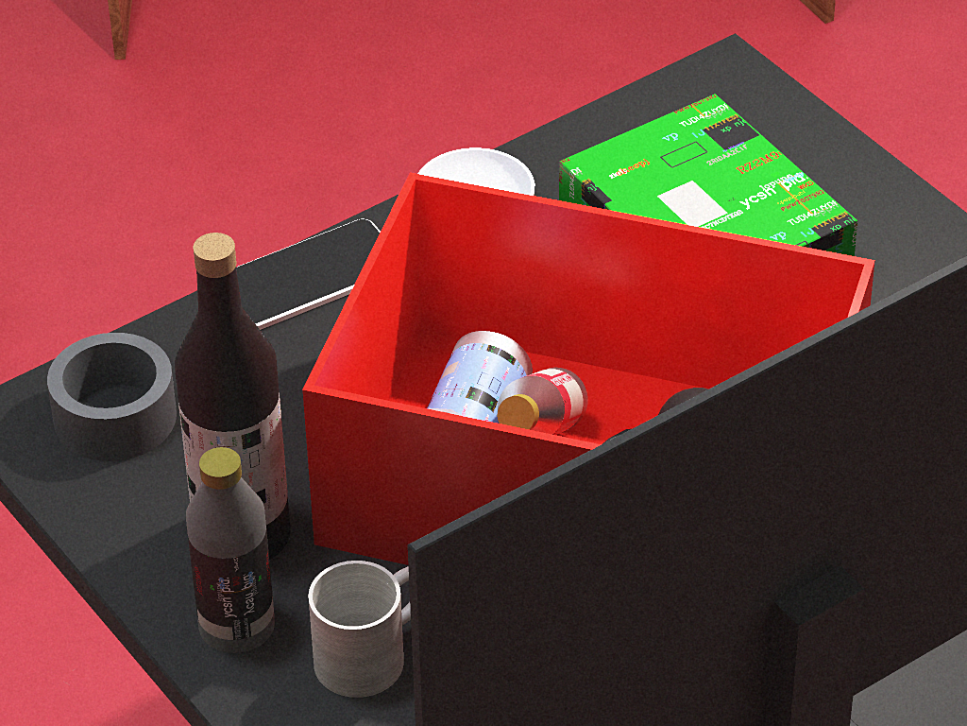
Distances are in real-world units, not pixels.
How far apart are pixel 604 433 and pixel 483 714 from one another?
0.652 m

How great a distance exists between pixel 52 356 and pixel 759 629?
1.836 meters

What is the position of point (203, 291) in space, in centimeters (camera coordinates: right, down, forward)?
(-20.3, -5.2, 222.6)

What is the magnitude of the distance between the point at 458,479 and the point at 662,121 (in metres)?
0.510

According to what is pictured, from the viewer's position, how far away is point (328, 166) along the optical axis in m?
3.934

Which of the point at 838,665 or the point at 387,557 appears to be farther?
the point at 387,557

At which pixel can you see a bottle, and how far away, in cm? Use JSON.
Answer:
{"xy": [231, 388], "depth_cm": 226.1}

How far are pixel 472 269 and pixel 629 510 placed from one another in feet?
2.330

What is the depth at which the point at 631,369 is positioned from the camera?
99.83 inches

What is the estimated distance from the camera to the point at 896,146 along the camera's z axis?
12.956ft

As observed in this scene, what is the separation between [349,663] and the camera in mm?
2269

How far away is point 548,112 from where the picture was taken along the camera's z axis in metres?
4.007

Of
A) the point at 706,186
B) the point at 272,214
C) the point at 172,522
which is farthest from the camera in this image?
the point at 272,214

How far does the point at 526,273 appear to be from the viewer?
249.7 centimetres

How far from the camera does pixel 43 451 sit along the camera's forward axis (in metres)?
2.487

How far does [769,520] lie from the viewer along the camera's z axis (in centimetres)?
192.7

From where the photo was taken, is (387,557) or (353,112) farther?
(353,112)

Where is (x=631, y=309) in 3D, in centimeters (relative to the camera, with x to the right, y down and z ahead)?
(12.0, -4.3, 249.0)
